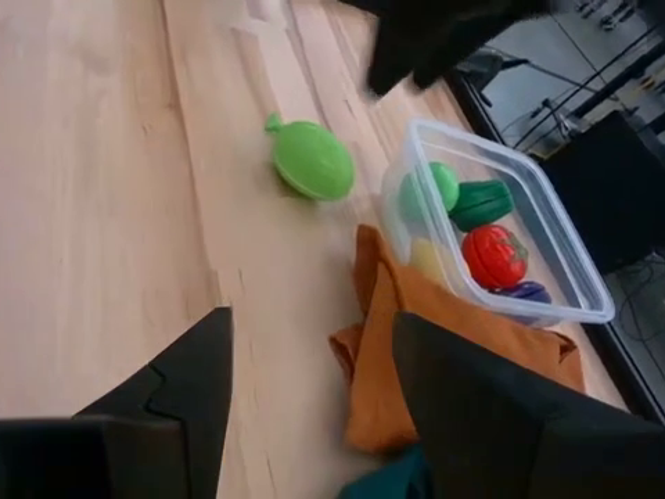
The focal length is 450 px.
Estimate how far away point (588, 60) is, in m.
3.772
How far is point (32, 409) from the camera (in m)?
0.206
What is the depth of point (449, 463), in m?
0.082
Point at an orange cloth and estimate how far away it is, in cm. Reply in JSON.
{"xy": [395, 289], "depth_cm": 28.5}
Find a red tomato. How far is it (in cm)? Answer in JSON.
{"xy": [496, 255], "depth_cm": 36.3}
